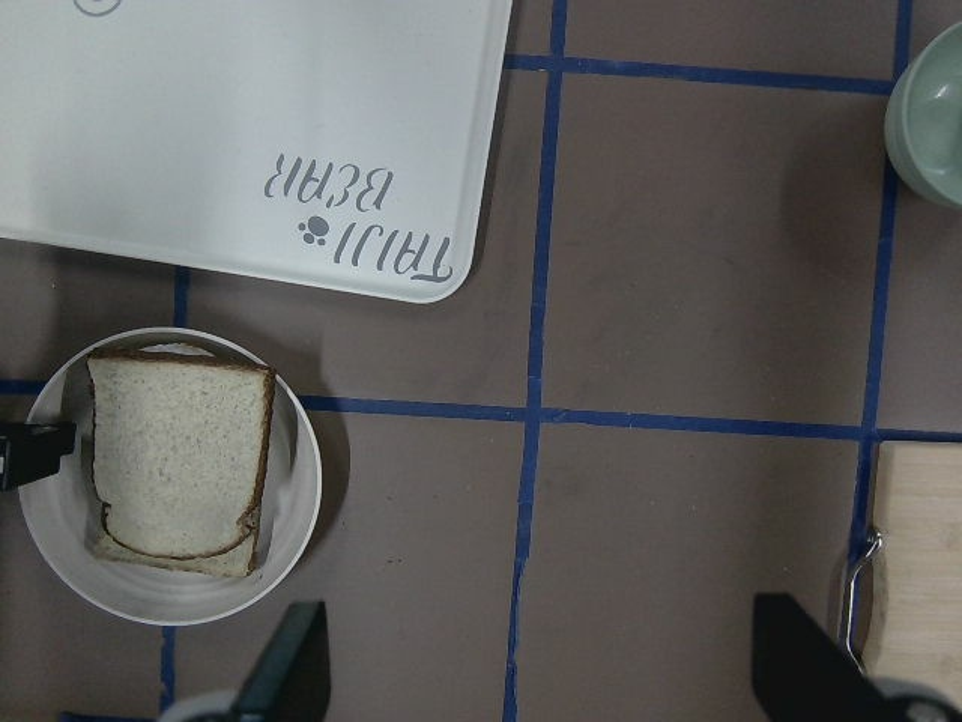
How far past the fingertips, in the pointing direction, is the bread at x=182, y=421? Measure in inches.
Roughly 10.9 in.

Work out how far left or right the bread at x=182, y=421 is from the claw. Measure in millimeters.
About 201 mm left.

